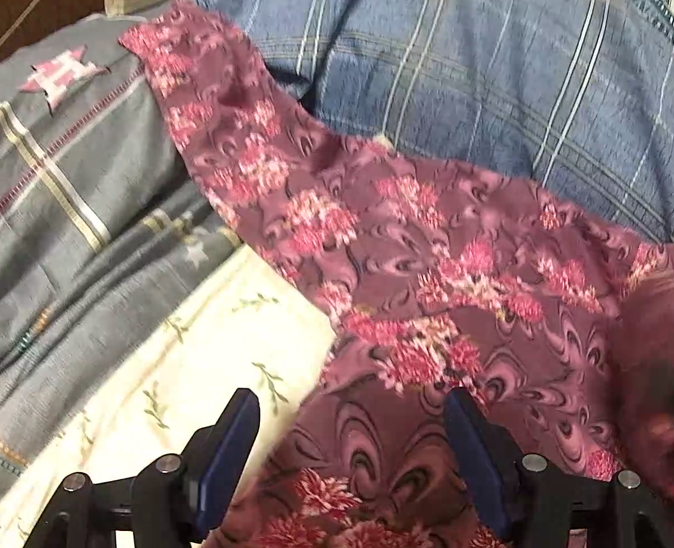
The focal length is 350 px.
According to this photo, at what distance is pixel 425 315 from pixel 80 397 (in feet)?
0.60

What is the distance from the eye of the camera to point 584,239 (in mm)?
210

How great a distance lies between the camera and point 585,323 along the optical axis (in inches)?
7.12

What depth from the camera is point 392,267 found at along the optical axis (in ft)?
0.62

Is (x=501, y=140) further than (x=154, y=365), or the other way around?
(x=501, y=140)

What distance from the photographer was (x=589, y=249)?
207 millimetres

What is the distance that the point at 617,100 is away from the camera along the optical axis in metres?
0.18

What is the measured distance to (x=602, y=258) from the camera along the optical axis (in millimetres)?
204

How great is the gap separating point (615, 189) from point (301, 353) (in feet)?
0.85

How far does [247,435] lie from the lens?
96mm

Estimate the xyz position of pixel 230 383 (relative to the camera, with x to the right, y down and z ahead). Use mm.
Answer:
(-48, 48, 145)

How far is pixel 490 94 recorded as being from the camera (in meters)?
0.23

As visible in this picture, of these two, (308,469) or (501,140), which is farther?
(501,140)

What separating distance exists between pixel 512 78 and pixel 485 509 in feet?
0.91

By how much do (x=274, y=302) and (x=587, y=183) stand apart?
0.804ft

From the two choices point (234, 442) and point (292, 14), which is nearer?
point (234, 442)

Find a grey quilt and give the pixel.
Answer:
[40,204]

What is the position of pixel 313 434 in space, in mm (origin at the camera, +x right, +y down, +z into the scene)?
(-10, 62, 125)
